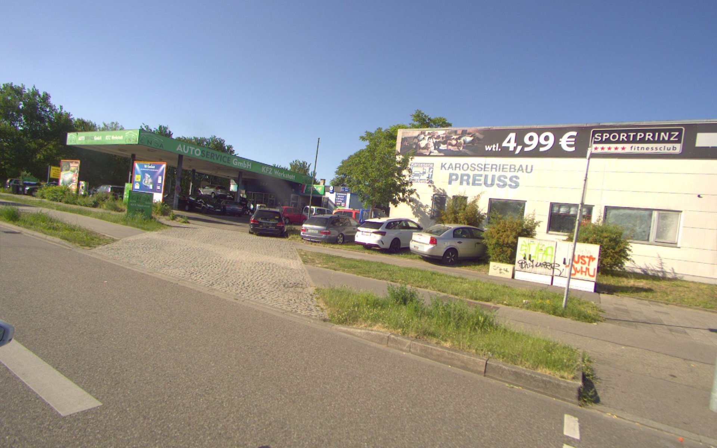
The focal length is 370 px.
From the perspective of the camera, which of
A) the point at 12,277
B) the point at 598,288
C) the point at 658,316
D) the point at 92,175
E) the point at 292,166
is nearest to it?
the point at 12,277

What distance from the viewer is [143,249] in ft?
38.4

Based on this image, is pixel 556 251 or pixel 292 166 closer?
pixel 556 251

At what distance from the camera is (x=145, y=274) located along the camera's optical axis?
8.23m

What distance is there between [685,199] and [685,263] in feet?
7.86

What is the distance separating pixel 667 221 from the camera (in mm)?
14630

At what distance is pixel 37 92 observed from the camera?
161ft

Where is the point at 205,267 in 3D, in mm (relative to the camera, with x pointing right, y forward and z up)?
(-4023, 9619, -850)

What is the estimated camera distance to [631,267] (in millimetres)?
15087

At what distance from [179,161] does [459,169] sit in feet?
82.4

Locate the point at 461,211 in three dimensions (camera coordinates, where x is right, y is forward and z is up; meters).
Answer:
(4.63, 16.86, 1.01)

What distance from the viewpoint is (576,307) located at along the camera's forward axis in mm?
8096

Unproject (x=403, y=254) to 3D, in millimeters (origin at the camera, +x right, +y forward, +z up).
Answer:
(1895, 16092, -837)

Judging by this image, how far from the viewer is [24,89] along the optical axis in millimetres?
48598

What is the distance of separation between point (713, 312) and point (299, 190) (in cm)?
3816

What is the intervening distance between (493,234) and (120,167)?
5632cm

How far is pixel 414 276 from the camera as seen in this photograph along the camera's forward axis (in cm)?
1087

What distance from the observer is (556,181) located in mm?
16607

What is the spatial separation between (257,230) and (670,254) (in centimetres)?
1788

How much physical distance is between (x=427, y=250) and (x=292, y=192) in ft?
107

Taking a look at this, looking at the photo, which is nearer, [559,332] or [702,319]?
[559,332]

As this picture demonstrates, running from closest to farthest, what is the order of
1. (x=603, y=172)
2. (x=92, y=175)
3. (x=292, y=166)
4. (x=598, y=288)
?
(x=598, y=288)
(x=603, y=172)
(x=92, y=175)
(x=292, y=166)
